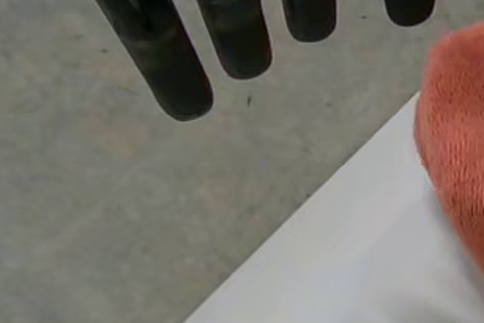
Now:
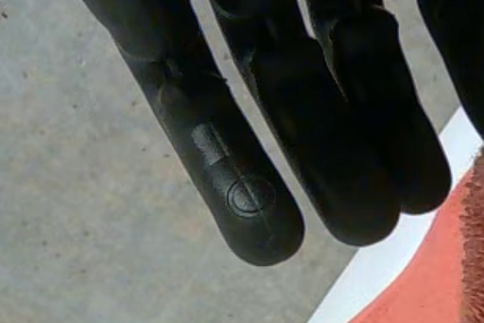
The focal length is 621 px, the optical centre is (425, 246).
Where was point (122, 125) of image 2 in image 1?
[54, 2]
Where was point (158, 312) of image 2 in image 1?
[58, 232]
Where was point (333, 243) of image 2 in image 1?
[276, 191]
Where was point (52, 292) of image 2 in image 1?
out of view
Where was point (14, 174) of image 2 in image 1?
out of view
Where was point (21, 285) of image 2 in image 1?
out of view
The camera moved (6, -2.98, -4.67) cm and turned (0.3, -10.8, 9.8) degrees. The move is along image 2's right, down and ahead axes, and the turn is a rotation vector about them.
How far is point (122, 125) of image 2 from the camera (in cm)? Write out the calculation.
In image 1: (54, 2)
Lens distortion: too large to triangulate
Depth by eye ≈ 56.6 cm
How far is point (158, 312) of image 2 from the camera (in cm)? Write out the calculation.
In image 1: (58, 232)
Lens distortion: small
Without the rotation = (58, 232) rotated by (-0.3, 10.8, -9.8) degrees = (204, 284)
Parallax in x = 204 − 158 = 46 px
Pixels from centre = 204 − 425 = -221 px
Depth = (focal length × move right − pixels from centre × move ahead) / parallax = (621 × 6 − (-221) × (-4.67)) / 46 = (3726 − 1032.07) / 46 = 2693.93 / 46 = 58.6 cm
